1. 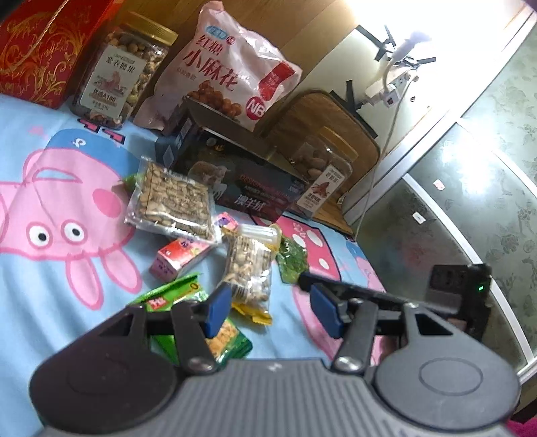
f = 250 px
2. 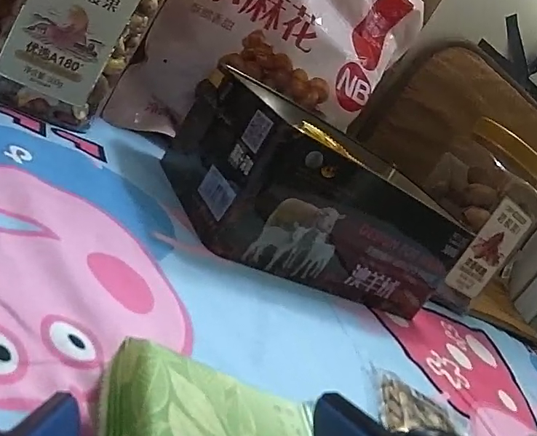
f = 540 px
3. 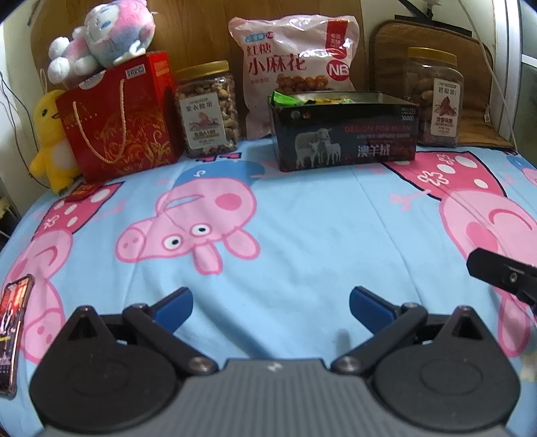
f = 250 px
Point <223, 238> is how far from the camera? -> 22.8 centimetres
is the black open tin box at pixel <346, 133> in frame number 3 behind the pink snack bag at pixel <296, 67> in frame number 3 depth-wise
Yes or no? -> no
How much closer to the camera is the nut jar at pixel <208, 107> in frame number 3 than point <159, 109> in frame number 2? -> 6.8 centimetres
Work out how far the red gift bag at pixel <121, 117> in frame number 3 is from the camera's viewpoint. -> 30.2 centimetres
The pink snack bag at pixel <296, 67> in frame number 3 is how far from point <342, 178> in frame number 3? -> 22.1 centimetres
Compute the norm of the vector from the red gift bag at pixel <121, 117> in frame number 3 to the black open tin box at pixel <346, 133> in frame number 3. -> 32.8 centimetres
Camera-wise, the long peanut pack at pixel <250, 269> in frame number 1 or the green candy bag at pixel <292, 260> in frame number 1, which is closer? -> the long peanut pack
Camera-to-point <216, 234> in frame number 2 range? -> 30.0 centimetres
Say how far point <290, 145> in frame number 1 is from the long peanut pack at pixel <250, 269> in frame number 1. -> 40.0 centimetres
